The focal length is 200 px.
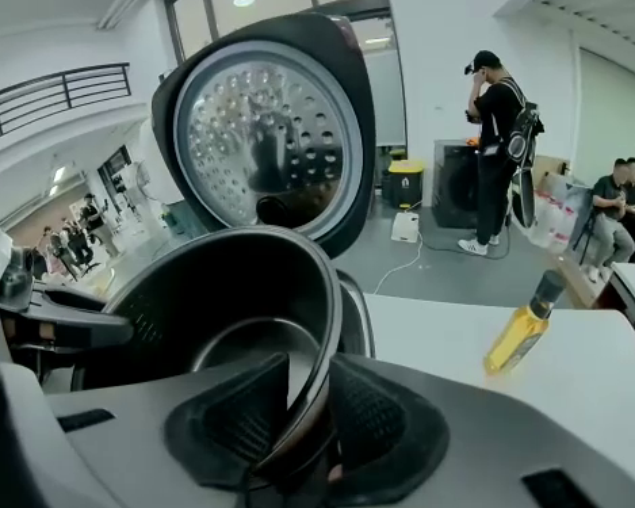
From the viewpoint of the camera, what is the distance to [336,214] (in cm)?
22.3

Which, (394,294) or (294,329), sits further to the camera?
(394,294)

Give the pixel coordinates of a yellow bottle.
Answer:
(520, 333)

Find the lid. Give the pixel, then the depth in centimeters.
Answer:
(267,141), 19.3 centimeters

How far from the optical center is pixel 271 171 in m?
0.216

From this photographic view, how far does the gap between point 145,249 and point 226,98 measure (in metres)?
4.154

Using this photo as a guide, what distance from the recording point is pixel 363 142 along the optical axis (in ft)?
0.532

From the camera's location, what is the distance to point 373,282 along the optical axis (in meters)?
1.576

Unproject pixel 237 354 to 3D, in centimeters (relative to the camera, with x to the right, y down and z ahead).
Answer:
(-8.1, 10.3, 18.9)

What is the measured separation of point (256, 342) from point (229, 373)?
0.411 feet

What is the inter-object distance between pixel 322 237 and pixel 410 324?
0.285 m

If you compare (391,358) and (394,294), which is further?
(394,294)

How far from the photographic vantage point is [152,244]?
315.1cm

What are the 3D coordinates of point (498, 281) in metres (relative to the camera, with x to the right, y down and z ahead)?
(1.416, 0.213, 1.299)

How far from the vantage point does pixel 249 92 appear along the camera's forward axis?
160 millimetres

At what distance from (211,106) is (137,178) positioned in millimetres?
4996

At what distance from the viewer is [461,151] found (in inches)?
60.13

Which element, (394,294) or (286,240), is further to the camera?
(394,294)

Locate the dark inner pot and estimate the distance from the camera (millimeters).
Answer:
(221,304), 200 millimeters

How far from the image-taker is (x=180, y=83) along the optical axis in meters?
0.152
